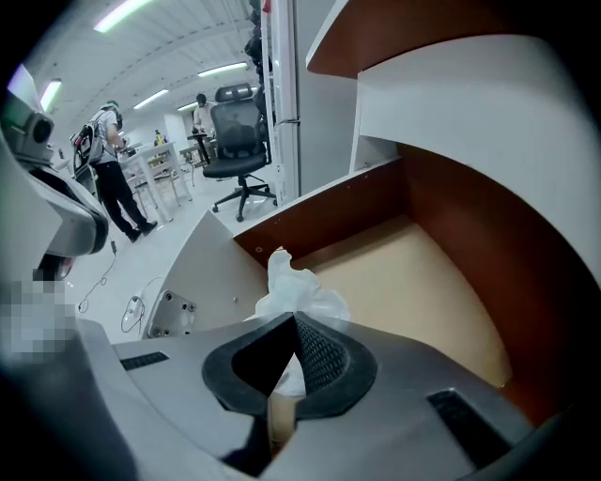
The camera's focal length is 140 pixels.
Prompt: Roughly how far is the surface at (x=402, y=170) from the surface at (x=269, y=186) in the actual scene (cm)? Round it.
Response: 162 cm

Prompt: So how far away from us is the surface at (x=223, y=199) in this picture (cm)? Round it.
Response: 128 cm

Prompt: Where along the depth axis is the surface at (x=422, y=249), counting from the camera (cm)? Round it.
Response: 16 cm

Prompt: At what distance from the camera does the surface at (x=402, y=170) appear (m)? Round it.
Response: 0.16 m

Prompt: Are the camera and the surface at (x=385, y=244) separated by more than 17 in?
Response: no

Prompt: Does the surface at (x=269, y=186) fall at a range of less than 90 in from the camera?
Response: yes

